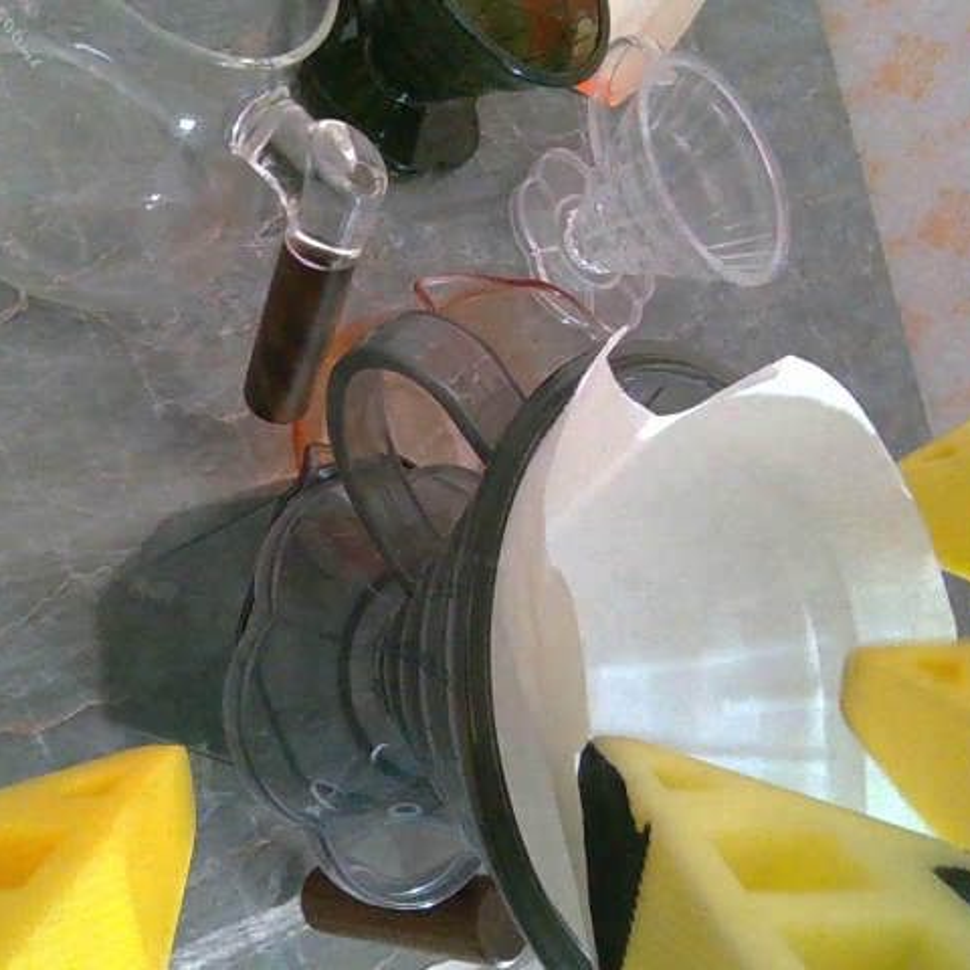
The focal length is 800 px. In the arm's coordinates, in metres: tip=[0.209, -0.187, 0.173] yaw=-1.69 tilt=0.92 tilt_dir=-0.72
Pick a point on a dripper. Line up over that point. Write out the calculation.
Dripper: pixel (344, 667)
Spot straight below the gripper: (43, 738)
Offset right in the image ≈ 0.036 m
Offset up in the image ≈ 0.016 m
Image right, in the arm's axes = (cos(yaw), sin(yaw)) = (cos(-1.69), sin(-1.69)) = (-0.119, -0.993)
Image up, in the arm's axes = (-sin(yaw), cos(yaw)) = (0.993, -0.119)
Move = offset right × image right + offset up × image up = 0.036 × (-0.119, -0.993) + 0.016 × (0.993, -0.119) = (0.012, -0.038) m
Goal = tip + move = (0.209, -0.187) + (0.012, -0.038) = (0.221, -0.225) m
Distance to move = √(0.012² + (-0.038)²) = 0.040 m
Lined up before the move (within 0.02 m)? 0.040 ≥ 0.02, so no
